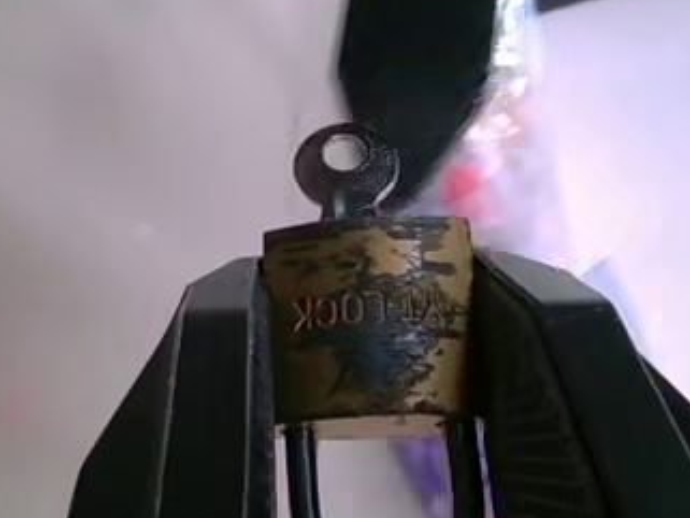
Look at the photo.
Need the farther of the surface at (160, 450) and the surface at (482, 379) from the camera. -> The surface at (482, 379)
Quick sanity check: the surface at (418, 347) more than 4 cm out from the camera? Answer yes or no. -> Yes
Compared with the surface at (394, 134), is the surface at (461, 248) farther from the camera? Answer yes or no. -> No
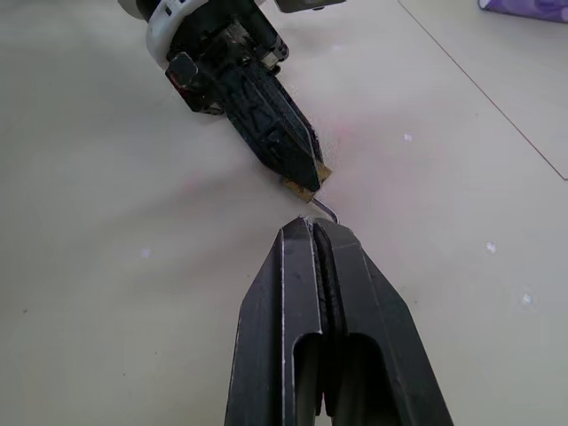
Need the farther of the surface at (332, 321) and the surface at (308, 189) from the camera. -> The surface at (308, 189)
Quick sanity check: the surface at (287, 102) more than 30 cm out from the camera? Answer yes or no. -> No
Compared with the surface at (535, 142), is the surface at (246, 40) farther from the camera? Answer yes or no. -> No
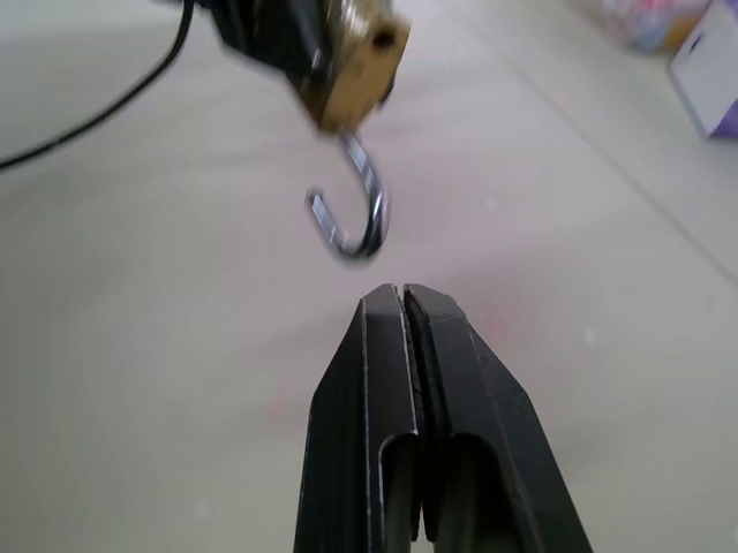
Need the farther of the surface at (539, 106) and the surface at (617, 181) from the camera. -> The surface at (539, 106)
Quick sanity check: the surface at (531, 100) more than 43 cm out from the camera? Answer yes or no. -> No
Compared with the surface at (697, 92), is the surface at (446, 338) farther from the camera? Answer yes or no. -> No
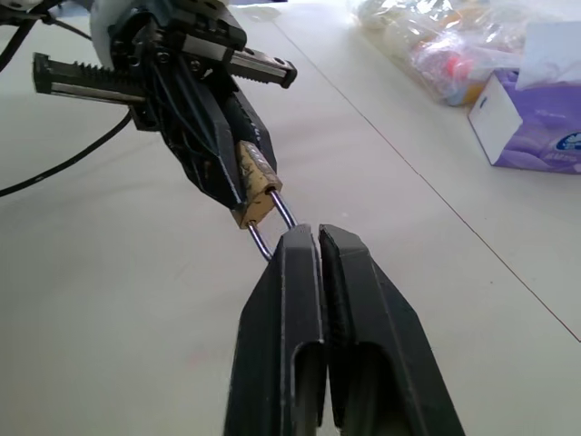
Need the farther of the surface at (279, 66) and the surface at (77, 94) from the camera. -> The surface at (279, 66)
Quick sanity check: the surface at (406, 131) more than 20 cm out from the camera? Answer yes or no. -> Yes
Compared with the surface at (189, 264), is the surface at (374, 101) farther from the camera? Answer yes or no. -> Yes
